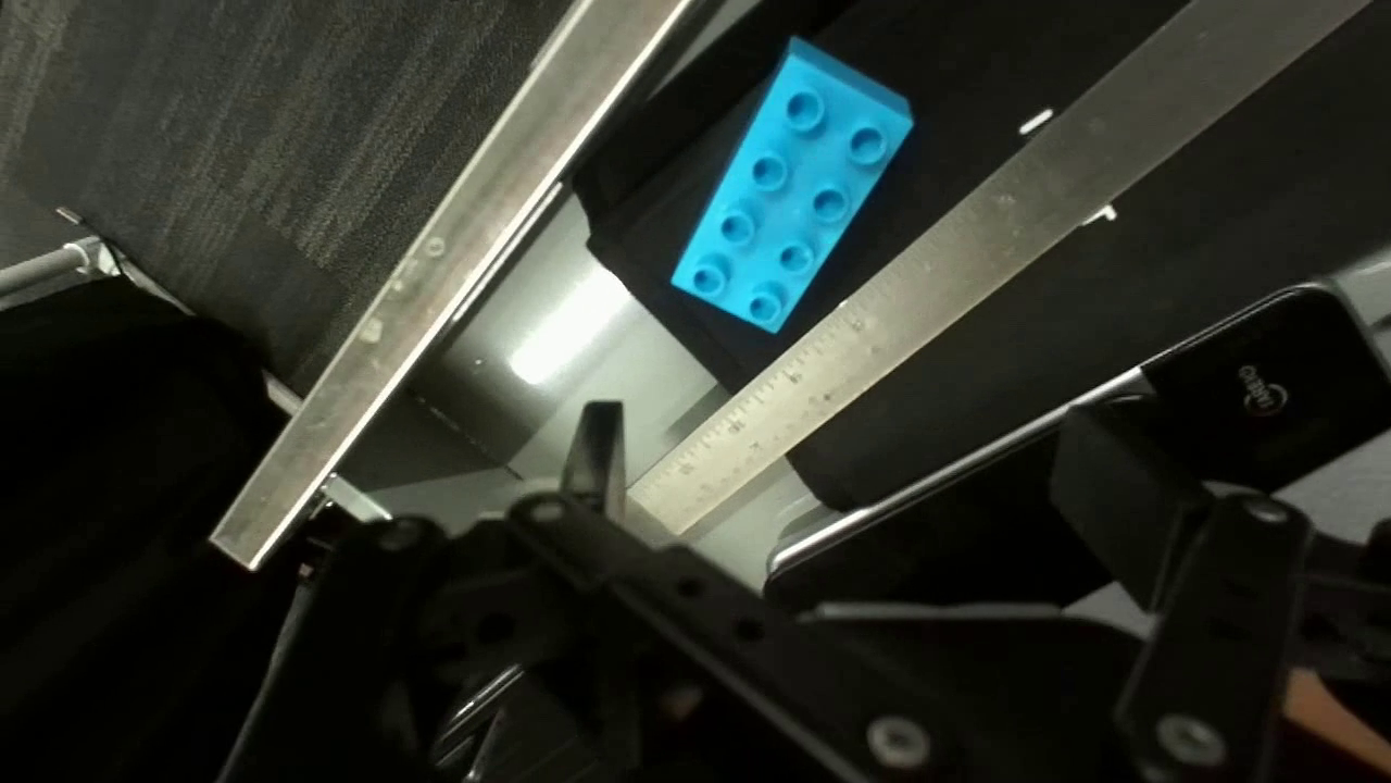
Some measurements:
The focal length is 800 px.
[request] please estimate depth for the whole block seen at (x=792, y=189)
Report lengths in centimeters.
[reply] 20.3 centimeters
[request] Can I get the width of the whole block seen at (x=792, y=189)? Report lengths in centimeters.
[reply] 3.4 centimeters
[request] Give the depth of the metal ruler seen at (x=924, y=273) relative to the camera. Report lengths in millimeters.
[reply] 221 millimeters
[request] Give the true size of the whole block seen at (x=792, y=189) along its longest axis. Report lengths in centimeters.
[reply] 6.9 centimeters
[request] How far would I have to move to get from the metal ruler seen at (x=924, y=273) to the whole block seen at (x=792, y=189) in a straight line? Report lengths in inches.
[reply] 1.8 inches
